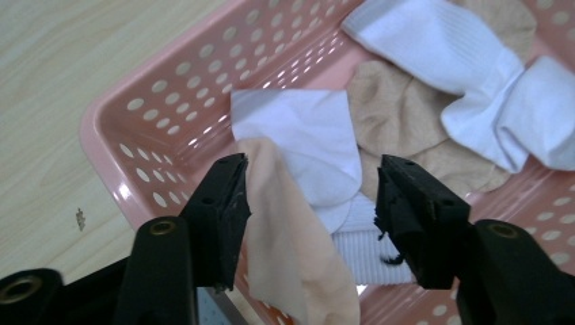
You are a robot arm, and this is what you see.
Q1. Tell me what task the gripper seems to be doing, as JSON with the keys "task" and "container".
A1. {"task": "handling socks", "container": "pink plastic basket"}

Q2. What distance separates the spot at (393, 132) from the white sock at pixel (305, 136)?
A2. 5.9 cm

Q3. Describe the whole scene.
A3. A black two-fingered gripper reaches over a pink plastic basket with holes in its sides. White, beige and peach fabric items, some of them clearly socks, lie inside it. The basket rests on a pale surface with a wood-grain look.

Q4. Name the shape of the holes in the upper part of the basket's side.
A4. Round or oval

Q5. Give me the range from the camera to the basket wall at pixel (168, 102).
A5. 16.6 cm

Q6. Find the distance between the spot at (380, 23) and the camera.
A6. 21.3 cm

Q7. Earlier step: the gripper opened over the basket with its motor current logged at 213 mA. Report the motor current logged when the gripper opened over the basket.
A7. 213 mA

